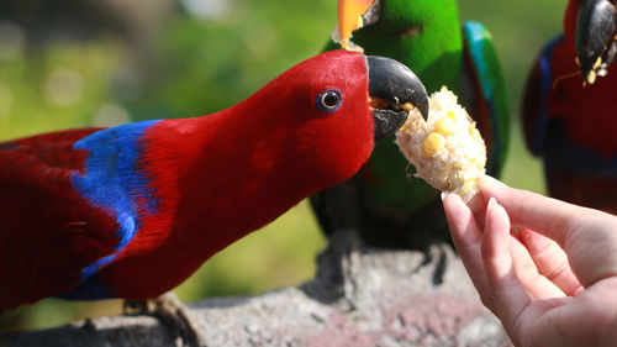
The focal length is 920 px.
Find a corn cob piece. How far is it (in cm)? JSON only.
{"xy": [444, 146], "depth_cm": 42.9}
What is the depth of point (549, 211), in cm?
39.5
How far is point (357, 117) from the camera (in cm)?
42.8
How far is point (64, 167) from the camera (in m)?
0.46
